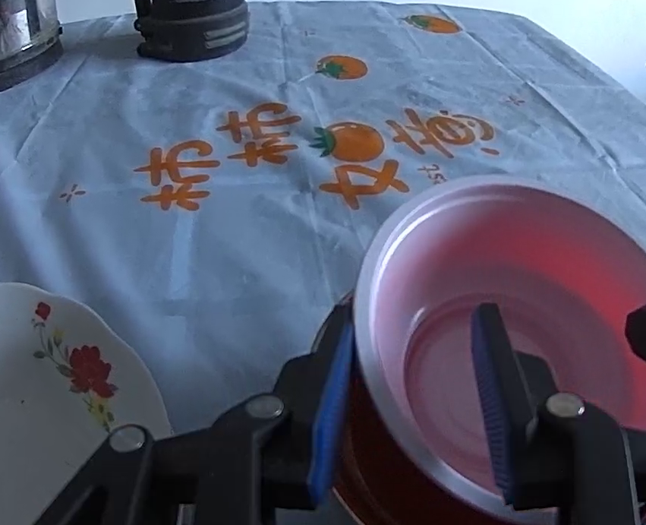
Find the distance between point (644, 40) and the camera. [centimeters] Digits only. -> 173.3
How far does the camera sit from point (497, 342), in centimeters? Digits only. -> 10.0
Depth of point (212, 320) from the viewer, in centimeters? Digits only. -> 22.9
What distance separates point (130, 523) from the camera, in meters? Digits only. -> 0.059
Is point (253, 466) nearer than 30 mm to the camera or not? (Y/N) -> N
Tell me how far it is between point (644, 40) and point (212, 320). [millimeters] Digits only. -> 2509
